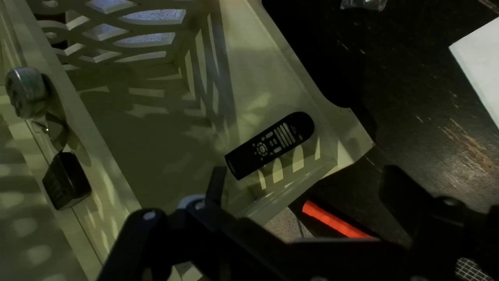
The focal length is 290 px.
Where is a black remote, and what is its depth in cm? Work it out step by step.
Pixel: (269, 144)
Endpoints: (262, 131), (278, 156)
Size in pixels = sqrt((278 - 262)**2 + (156 - 131)**2) = 30 px
Physical size ~ 5.4 cm
Depth = focal length * physical size / size in pixels = 290 * 5.4 / 30 = 52.2 cm
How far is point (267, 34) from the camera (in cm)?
46.1
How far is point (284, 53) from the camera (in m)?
0.457
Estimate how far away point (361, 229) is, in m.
0.572
